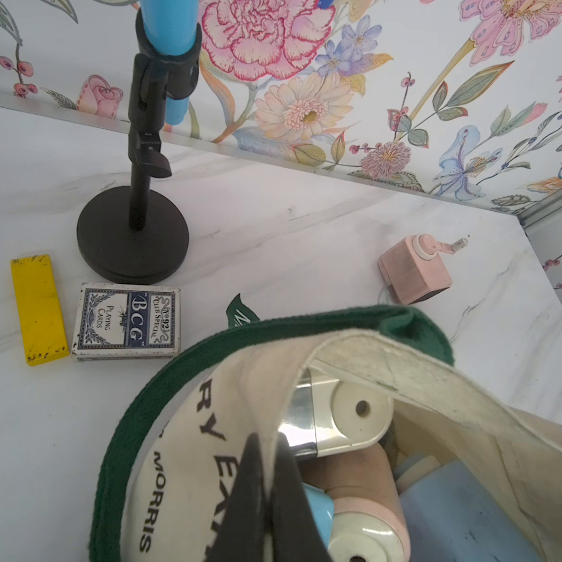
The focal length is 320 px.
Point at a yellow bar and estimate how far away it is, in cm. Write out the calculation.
Location: (37, 309)
Edges: (28, 257), (48, 361)
Size in the image = √((48 − 28)² + (361 − 257)²) = 106 px
Physical size ≈ 9.2 cm
Distance = focal length × physical size ÷ size in the image = 320 × 9.2 ÷ 106 = 27.8 cm
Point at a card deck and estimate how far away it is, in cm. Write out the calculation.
Location: (126, 323)
Edges: (125, 285), (125, 357)
Size in the image = 357 − 285 = 72 px
Physical size ≈ 6.4 cm
Distance = focal length × physical size ÷ size in the image = 320 × 6.4 ÷ 72 = 28.4 cm
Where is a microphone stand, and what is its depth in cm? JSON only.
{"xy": [133, 238], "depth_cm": 32.6}
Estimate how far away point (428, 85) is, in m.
0.433
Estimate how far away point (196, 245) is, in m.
0.368
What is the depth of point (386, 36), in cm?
37.0
